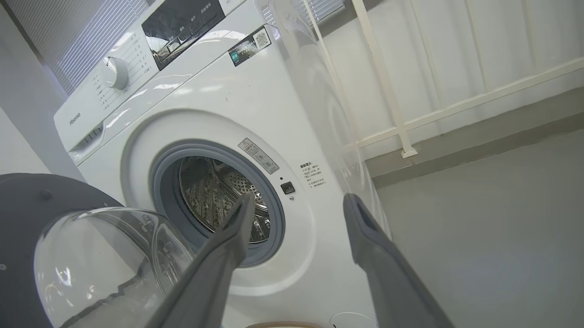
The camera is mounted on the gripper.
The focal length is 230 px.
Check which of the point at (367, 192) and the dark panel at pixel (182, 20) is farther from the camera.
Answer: the point at (367, 192)
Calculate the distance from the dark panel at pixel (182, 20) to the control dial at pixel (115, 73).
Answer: approximately 164 millimeters
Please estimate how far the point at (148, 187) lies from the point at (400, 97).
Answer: approximately 1023 millimeters
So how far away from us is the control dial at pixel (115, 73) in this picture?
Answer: approximately 388 millimeters
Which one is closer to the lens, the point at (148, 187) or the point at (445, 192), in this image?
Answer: the point at (148, 187)
